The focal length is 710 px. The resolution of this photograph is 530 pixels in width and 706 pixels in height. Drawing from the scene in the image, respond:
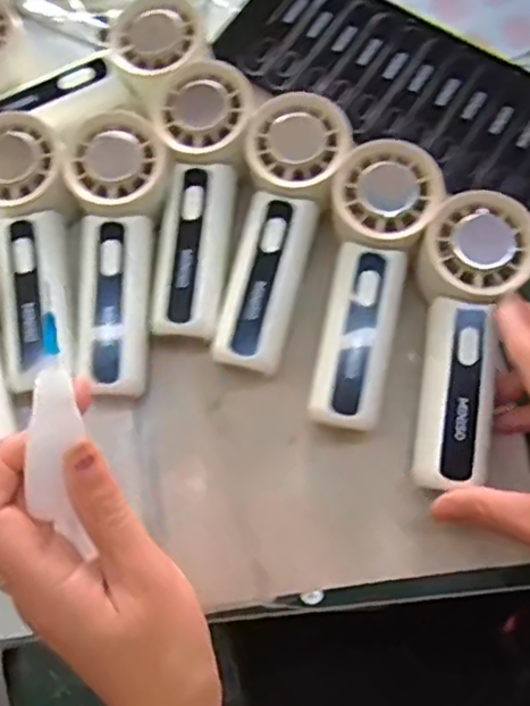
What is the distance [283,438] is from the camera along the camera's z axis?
398 millimetres

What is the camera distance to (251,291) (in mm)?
394

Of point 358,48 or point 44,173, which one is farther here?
point 358,48

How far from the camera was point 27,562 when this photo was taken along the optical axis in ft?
0.944

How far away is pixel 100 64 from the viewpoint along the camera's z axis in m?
0.434

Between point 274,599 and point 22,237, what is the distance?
241 millimetres

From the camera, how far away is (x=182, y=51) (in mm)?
421

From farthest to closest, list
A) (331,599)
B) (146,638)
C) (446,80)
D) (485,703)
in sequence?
(446,80) → (485,703) → (331,599) → (146,638)

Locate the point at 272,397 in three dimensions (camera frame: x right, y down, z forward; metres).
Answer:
(0.004, 0.025, 0.402)

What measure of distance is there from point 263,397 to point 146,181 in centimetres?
13.8

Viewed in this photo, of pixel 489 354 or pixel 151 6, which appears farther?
pixel 151 6

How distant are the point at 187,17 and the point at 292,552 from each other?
31.4 cm

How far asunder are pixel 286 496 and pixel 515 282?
166 mm

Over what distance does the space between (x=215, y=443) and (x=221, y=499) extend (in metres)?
0.031

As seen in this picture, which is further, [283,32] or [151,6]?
[283,32]

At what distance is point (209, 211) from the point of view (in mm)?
405

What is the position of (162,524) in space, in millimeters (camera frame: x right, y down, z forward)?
(-55, 93, 385)

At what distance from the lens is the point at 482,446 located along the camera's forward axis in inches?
14.54

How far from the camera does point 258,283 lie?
394 mm

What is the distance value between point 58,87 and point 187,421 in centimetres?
22.0

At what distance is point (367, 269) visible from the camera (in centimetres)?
39.1

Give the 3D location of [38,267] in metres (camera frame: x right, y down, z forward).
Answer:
(-0.127, -0.048, 0.397)

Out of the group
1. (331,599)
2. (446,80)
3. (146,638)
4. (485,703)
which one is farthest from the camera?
(446,80)
